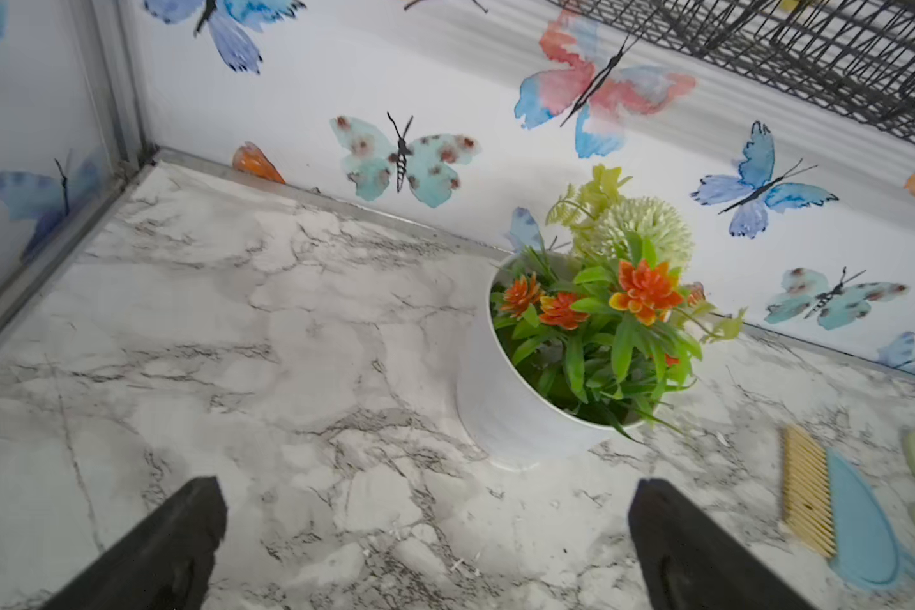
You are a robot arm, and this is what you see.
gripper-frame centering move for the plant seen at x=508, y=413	53 millimeters to the right and 116 millimeters down.
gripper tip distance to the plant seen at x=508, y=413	185 millimeters.
